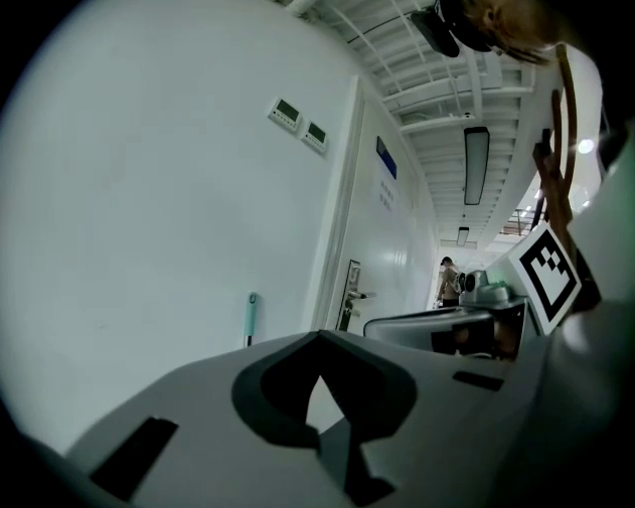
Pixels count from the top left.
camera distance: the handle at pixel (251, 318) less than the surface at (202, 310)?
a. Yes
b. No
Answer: b
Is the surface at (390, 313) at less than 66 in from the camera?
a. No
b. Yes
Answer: b
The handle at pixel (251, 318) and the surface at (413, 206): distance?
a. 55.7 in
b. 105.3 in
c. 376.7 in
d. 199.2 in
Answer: a
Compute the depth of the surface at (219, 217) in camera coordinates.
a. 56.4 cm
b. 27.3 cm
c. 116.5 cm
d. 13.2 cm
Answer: b
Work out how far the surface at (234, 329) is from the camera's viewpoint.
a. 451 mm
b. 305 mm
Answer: b
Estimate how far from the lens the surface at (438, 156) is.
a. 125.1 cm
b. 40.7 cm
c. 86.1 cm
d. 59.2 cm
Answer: a
